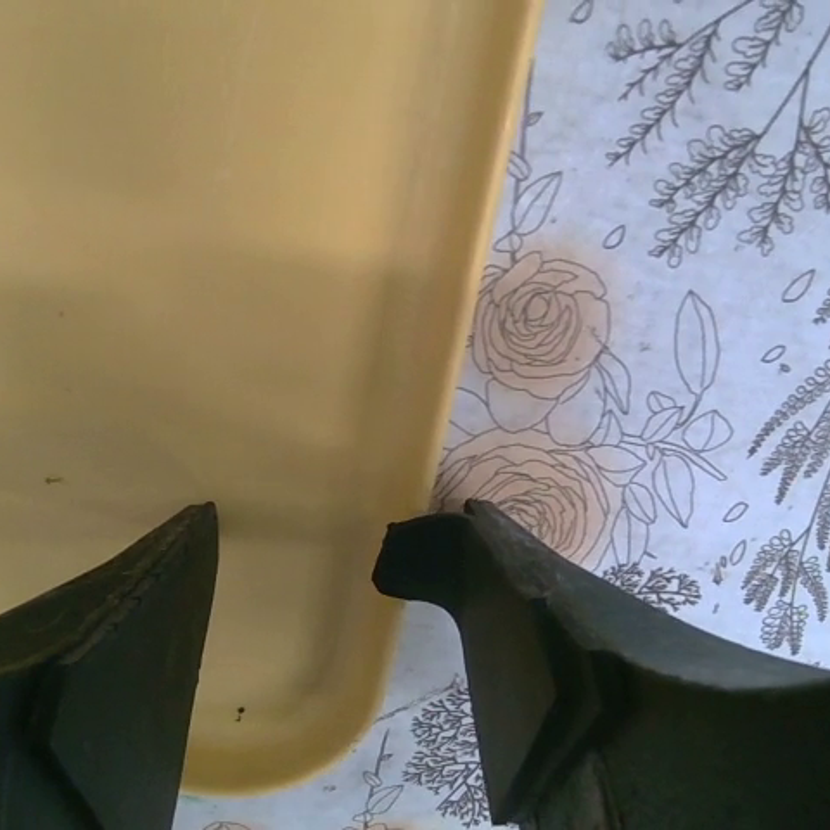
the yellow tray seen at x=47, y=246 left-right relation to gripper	left
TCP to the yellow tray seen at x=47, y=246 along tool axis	2.6 cm
